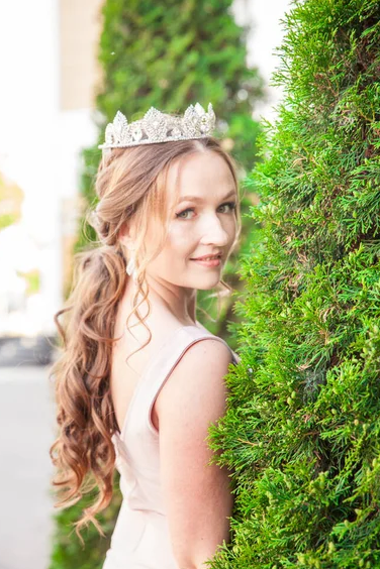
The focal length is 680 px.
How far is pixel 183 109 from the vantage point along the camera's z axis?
3.87 meters

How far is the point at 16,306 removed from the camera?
83.1 feet

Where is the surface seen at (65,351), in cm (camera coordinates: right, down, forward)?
(-41, 22, 224)

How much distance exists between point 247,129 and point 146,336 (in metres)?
2.16

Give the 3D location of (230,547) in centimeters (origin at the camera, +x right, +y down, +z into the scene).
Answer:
(9, 60, 156)

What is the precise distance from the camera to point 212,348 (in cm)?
164

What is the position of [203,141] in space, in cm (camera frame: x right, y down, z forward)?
(4, -38, 181)

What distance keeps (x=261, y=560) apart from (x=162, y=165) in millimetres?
953

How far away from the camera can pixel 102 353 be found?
2001 millimetres

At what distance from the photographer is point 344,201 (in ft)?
4.27

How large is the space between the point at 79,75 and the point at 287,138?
54.1ft

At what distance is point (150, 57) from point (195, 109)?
219 cm

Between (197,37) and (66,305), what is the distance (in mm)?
2264

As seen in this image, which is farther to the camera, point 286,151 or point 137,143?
point 137,143

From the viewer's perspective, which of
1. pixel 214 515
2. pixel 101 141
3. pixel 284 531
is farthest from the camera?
pixel 101 141

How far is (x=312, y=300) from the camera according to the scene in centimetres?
131

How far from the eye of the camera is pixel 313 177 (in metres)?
1.34

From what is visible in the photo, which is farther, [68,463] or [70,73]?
[70,73]

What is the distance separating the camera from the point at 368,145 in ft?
4.32

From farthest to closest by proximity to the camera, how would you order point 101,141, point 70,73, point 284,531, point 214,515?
point 70,73, point 101,141, point 214,515, point 284,531

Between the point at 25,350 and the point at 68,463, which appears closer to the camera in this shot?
the point at 68,463

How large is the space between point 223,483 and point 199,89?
2806 millimetres

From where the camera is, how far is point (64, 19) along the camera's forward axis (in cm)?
1665
